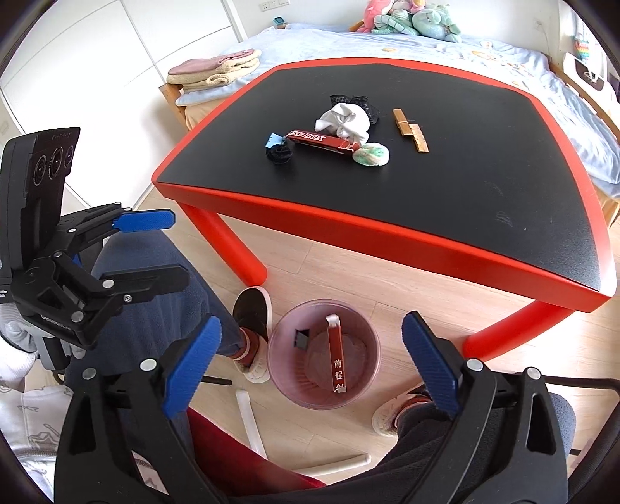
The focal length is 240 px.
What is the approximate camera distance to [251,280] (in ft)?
2.295

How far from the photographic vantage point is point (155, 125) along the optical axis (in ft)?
3.712

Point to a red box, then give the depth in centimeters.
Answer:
[317,140], 25.1 centimeters

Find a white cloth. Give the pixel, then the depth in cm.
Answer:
(345, 120), 23.8 cm

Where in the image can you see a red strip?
(336, 361)

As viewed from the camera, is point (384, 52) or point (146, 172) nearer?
point (384, 52)

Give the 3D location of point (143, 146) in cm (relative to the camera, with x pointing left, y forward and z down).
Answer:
(104.8, 112.2, -65.4)

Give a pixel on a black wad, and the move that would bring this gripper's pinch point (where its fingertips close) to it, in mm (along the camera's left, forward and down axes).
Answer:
(278,152), offset (36, 121, -146)

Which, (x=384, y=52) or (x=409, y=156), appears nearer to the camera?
(x=409, y=156)

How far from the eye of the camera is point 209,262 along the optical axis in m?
0.849

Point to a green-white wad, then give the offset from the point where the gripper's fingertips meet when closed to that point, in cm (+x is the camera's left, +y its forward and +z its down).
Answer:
(372, 154), offset (-6.1, 9.2, -13.3)

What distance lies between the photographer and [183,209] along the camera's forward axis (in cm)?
42.9

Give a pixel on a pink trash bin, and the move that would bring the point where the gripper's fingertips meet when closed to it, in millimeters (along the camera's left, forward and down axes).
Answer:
(286, 388), offset (44, 260, 217)

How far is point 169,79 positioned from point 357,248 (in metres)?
1.136

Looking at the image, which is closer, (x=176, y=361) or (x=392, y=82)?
(x=176, y=361)

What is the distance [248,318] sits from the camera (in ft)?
2.110

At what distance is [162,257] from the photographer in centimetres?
26.0

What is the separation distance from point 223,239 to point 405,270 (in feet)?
1.647

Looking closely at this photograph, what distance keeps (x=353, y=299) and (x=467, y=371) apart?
597 millimetres

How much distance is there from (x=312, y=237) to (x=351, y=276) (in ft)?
1.508

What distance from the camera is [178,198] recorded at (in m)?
0.338

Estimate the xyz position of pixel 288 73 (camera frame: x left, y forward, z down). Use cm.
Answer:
(5.2, 46.6, -43.4)

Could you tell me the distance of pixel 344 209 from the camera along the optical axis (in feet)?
0.693
